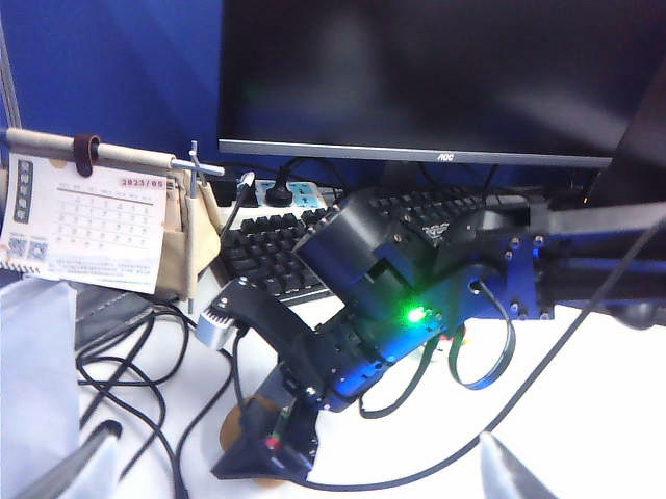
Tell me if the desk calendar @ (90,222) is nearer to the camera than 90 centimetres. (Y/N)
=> Y
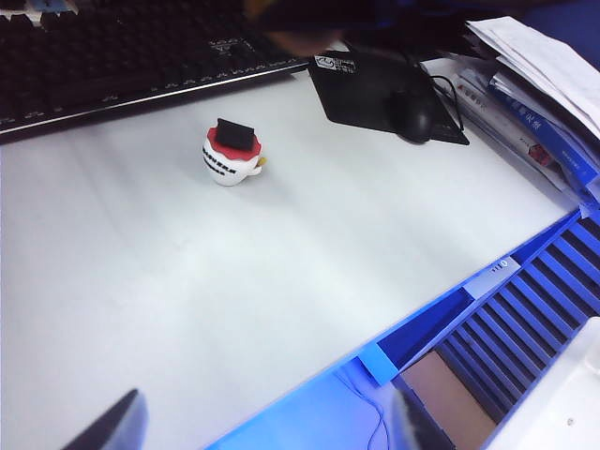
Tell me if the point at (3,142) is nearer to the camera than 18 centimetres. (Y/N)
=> N
